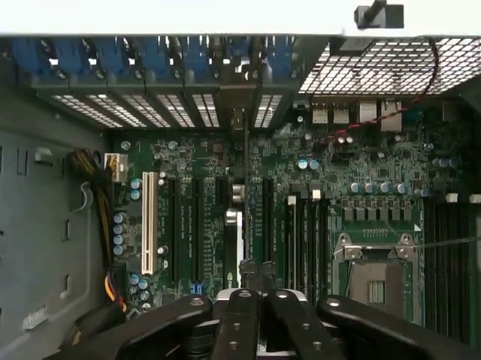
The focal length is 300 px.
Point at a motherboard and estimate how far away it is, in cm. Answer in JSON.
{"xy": [311, 202], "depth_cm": 25.6}
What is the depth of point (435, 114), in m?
0.252
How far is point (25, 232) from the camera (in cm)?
16.4
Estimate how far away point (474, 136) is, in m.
0.265
